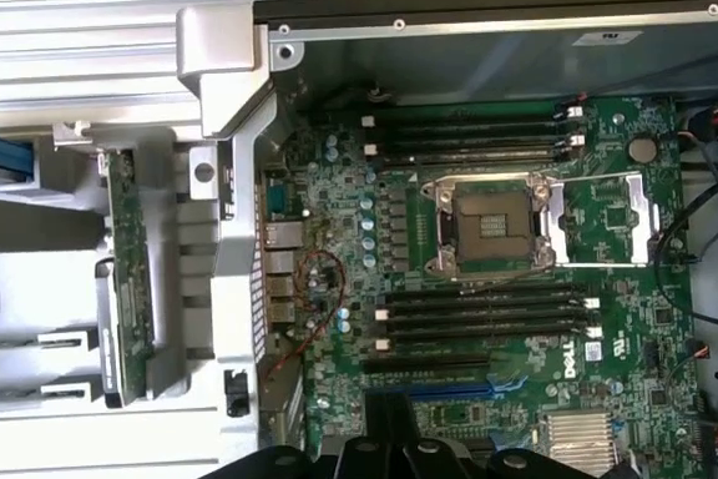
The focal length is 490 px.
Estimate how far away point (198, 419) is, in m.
0.373
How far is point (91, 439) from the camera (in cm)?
37.2
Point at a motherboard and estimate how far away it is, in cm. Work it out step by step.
Position in the image: (460, 250)
Edge pixels: (474, 103), (485, 457)
Size in the image = √((485 - 474)² + (457 - 103)²) = 354 px
Physical size ≈ 25.6 cm
Distance = focal length × physical size / size in the image = 490 × 25.6 / 354 = 35.4 cm
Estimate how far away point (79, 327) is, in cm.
36.7
